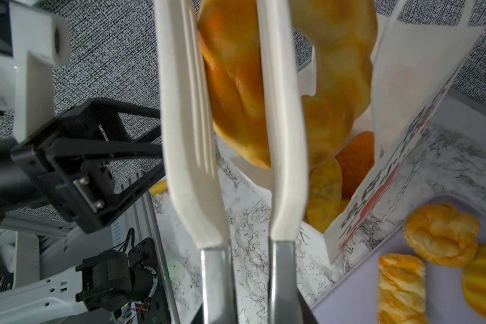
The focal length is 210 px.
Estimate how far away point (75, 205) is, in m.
0.150
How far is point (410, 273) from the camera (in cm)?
29.8
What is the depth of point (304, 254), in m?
0.398
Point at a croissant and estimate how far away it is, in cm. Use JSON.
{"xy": [440, 234], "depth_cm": 30.0}
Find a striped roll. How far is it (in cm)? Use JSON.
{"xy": [402, 300], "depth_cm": 28.8}
